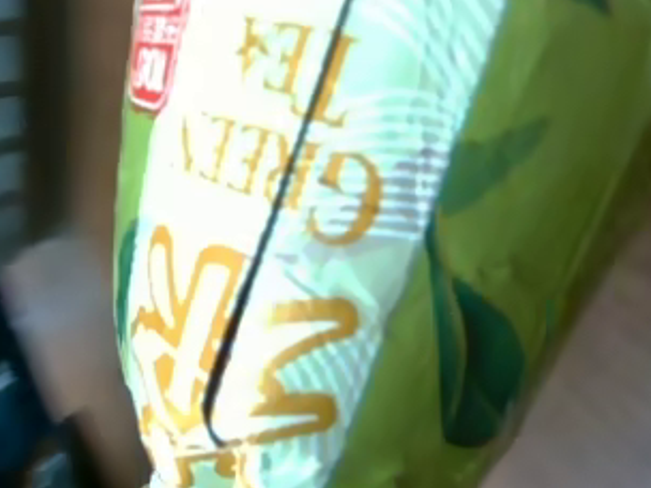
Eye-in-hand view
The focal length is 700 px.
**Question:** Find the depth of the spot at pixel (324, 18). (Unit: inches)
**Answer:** 2.7 inches

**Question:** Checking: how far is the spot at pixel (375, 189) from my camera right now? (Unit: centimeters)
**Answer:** 6.8 centimeters

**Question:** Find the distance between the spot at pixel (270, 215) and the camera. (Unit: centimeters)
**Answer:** 6.9 centimeters

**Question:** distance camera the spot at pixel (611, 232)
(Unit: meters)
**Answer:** 0.078 meters

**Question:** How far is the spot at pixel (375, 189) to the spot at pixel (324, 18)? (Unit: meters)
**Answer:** 0.017 meters

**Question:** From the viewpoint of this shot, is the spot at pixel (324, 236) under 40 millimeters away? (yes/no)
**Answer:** no

